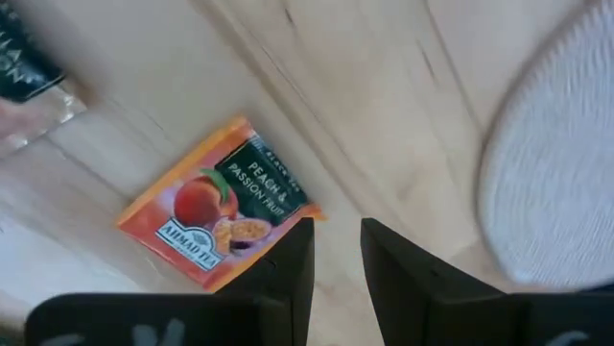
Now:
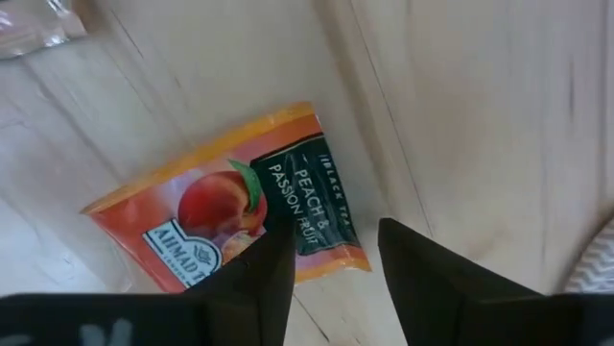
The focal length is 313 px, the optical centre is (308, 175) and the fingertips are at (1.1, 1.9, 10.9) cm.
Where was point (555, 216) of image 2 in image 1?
[451, 149]
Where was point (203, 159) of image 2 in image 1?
[182, 171]
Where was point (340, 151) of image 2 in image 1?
[276, 138]
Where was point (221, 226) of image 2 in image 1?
[207, 216]
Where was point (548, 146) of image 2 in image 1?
[425, 102]
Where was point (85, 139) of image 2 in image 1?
[98, 178]
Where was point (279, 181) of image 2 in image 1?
[238, 175]
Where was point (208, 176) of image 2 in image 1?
[188, 183]
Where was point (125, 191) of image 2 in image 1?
[135, 206]
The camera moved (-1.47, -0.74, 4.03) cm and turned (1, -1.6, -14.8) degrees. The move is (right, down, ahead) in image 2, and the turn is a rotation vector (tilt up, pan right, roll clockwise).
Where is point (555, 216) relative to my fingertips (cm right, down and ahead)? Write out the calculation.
Same point in image 1: (451, 149)
Lens distortion: small
Without the rotation = (451, 149) rotated by (-1, 1.6, 14.8) degrees = (463, 193)
Parallax in x = 463 − 555 = -92 px
Pixels from centre = 463 − 308 = 155 px
Depth = (focal length × move right − pixels from centre × move ahead) / parallax = (313 × (-1.47) − 155 × 4.03) / (-92) = (-460.11 − 624.65) / (-92) = -1084.76 / (-92) = 11.8 cm
Right of the camera ≈ 9.5 cm
Down from the camera ≈ 1.6 cm
From the fingertips = (right, down, depth) − fingertips = (9.5, 1.6, 11.8) − (1.1, 1.9, 10.9) = (8.4, -0.3, 0.9) cm
If I closed now, would that point be between the fingertips? no
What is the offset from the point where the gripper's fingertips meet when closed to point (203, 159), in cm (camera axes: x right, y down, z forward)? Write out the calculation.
Same point in image 1: (182, 171)
Lens distortion: small
Without the rotation = (182, 171) rotated by (-1, 1.6, 14.8) degrees = (196, 146)
Parallax in y = 146 − 159 = -13 px
Pixels from centre = 146 − 175 = -29 px
Depth = (focal length × move down − pixels from centre × move ahead) / parallax = (313 × (-0.74) − (-29) × 4.03) / (-13) = (-231.62 − (-116.87)) / (-13) = -114.75 / (-13) = 8.8 cm
Right of the camera = (x − centre x) × depth / focal length = (203 − 308) × 8.8 / 313 = -3.0 cm
Down from the camera = (y − centre y) × depth / focal length = (159 − 175) × 8.8 / 313 = -0.4 cm
From the fingertips = (right, down, depth) − fingertips = (-3.0, -0.4, 8.8) − (1.1, 1.9, 10.9) = (-4.1, -2.3, -2.1) cm
If I closed now, would that point be between the fingertips? no
